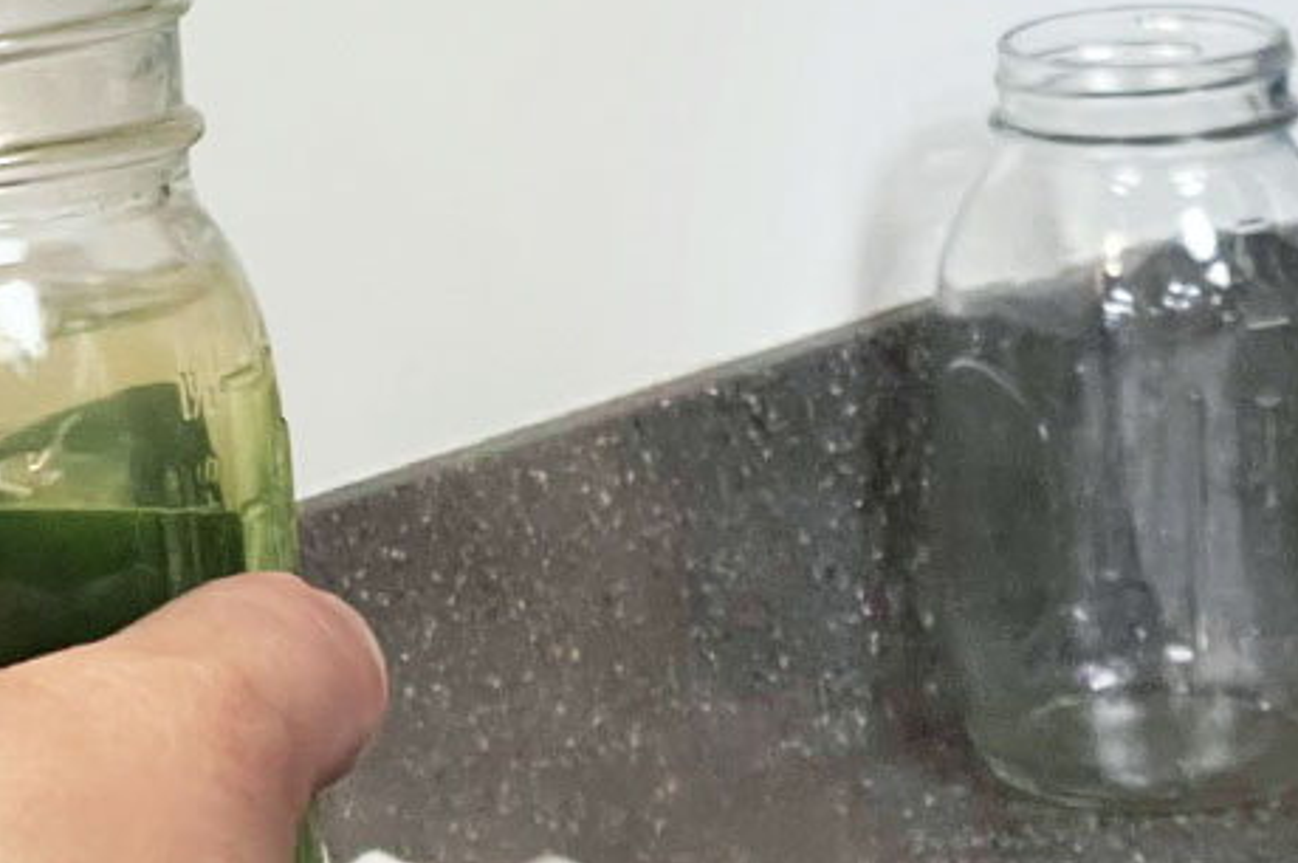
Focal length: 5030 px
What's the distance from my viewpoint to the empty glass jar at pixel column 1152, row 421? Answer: 108.1 cm
